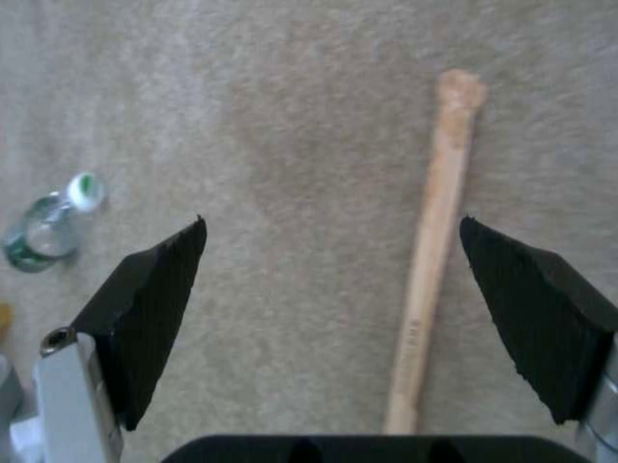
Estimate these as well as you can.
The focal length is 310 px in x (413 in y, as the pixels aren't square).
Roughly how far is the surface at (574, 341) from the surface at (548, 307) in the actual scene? About 0.3 inches apart.
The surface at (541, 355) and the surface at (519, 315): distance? I'd say 0.4 inches.
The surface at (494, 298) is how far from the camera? I'd estimate 4.0 inches.
